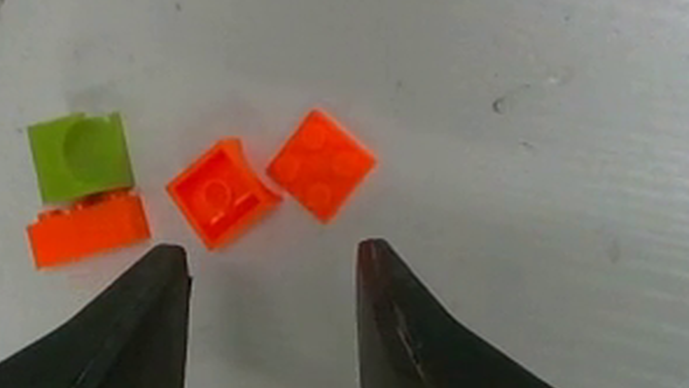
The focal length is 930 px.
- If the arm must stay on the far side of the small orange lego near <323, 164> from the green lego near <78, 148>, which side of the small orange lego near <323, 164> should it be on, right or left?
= right
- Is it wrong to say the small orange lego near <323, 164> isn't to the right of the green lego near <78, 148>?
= yes
